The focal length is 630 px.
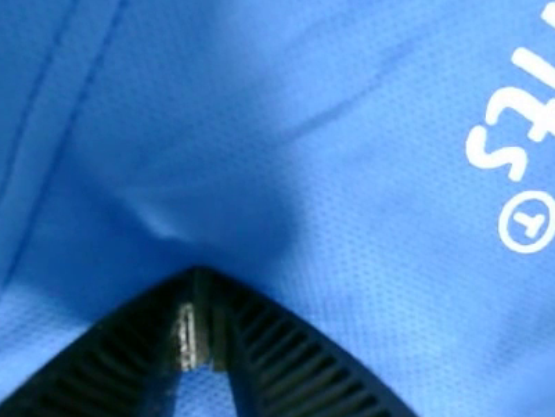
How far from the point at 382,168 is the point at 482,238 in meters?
0.032

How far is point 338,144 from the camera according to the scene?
138mm

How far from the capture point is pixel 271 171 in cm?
13.6

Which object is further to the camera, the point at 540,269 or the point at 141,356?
the point at 540,269

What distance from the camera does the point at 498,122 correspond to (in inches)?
5.68

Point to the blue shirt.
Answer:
(323, 72)

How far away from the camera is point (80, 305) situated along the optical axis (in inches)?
5.24

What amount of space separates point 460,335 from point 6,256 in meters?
0.108

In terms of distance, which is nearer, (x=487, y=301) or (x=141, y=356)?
(x=141, y=356)

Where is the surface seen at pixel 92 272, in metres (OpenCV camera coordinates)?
(-0.039, 0.013, 0.133)

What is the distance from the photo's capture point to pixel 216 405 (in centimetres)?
14.2

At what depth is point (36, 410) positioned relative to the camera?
89mm

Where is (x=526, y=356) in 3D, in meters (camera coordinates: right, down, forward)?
(0.062, 0.037, 0.159)

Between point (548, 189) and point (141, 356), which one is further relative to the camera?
point (548, 189)

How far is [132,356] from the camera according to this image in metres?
0.103

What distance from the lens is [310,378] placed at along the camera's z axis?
99 millimetres

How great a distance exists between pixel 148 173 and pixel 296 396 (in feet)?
0.194
